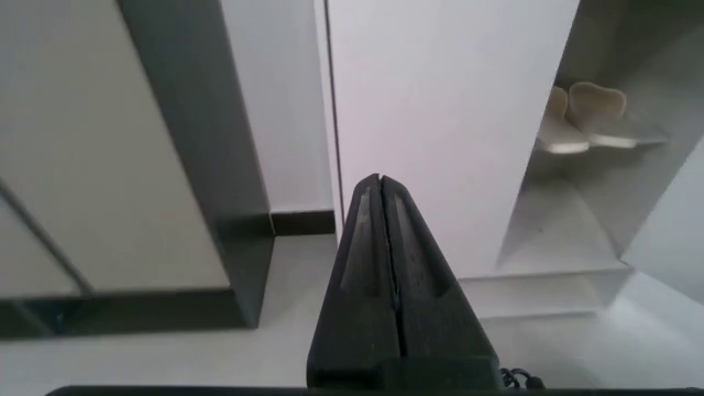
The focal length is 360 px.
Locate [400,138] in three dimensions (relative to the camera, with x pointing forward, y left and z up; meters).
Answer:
(0.499, -0.070, 0.089)

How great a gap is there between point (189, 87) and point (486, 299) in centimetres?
70.6

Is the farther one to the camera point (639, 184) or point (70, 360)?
point (70, 360)

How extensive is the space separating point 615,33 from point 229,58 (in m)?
0.731

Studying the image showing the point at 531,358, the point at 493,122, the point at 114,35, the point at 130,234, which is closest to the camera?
the point at 114,35

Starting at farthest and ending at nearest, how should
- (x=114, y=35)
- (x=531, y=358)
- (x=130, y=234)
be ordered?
(x=531, y=358)
(x=130, y=234)
(x=114, y=35)

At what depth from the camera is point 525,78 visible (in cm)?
44.9

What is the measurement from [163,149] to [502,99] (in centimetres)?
45.2

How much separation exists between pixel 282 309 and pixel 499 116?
2.034ft

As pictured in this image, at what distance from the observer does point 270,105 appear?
0.784 meters

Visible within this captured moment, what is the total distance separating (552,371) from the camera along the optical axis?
0.709 m

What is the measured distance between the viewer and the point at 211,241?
24.15 inches

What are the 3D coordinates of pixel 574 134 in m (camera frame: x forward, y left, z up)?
(0.577, -0.357, 0.109)

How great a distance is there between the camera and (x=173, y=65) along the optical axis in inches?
18.73

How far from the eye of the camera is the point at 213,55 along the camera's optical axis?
2.009ft

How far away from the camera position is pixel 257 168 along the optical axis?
0.874 meters

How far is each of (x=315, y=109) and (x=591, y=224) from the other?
0.630m

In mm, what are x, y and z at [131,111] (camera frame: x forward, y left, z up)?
(460, 275, 116)

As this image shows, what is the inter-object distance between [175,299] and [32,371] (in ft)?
1.029

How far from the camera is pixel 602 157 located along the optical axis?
73.6cm

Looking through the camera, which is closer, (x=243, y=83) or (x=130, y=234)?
(x=130, y=234)

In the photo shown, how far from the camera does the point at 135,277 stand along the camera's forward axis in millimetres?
669

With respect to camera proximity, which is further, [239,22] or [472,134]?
[239,22]
